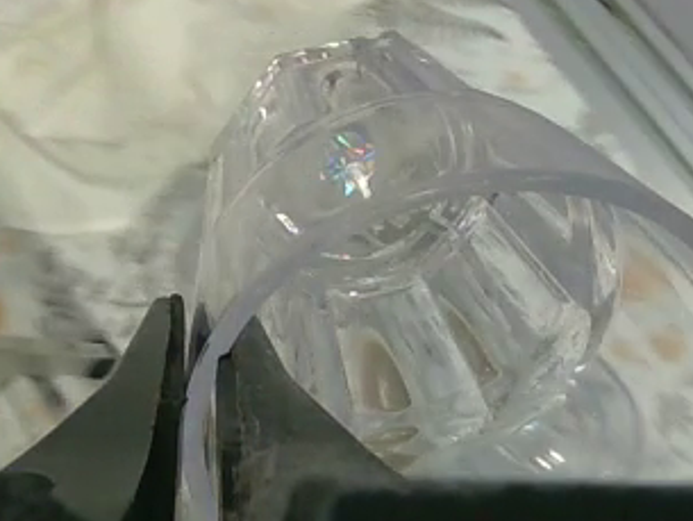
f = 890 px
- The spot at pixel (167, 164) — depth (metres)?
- 0.524 m
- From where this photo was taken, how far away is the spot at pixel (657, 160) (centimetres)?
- 53.1 cm
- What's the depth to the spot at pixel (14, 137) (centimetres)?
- 53.2 cm
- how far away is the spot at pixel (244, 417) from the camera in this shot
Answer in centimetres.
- 9.6 cm
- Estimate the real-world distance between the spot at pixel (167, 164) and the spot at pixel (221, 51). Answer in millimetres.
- 82 mm
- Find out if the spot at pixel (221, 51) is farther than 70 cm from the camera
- No
